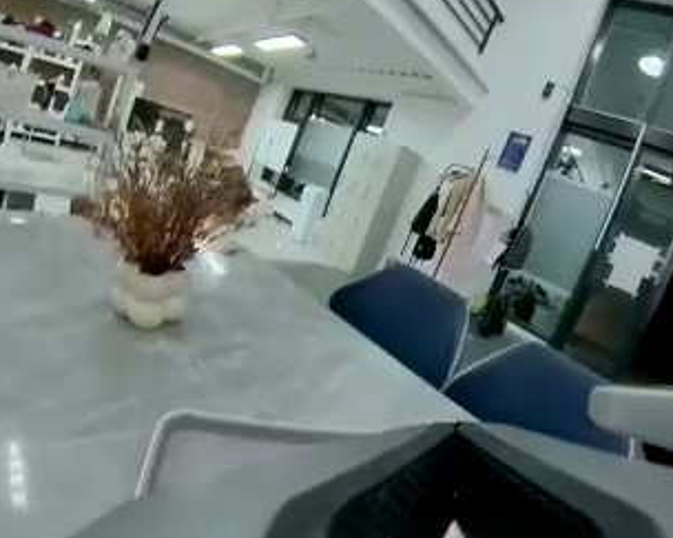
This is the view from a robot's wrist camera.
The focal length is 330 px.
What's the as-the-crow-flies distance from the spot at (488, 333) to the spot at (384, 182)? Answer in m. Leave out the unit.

2.16

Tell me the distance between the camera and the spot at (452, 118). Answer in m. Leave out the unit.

3.82

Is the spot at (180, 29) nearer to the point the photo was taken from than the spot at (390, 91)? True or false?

False

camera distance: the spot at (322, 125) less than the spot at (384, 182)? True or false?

False

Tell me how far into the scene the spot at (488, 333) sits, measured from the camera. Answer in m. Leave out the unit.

3.19

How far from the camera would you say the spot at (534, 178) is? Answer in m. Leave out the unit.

3.06

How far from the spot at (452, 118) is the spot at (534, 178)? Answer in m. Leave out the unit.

1.38

